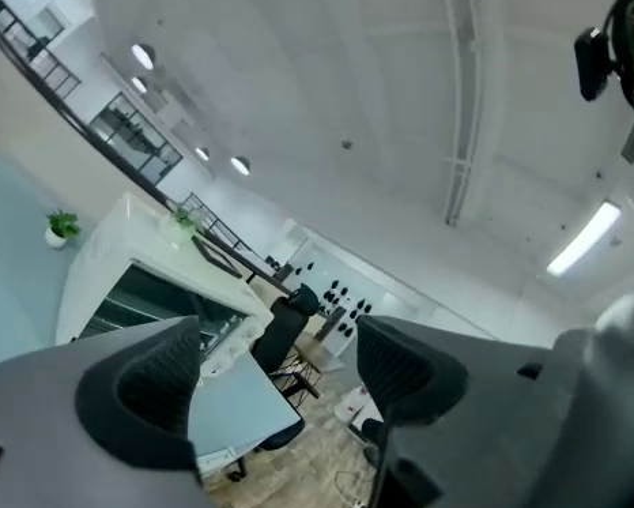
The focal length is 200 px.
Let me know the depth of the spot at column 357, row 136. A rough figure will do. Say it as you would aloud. three hundred thirteen centimetres
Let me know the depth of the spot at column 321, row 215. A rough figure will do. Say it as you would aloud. four hundred thirteen centimetres
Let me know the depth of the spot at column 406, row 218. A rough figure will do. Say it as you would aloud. three hundred sixty centimetres
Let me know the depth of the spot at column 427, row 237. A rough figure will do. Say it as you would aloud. three hundred thirty-nine centimetres
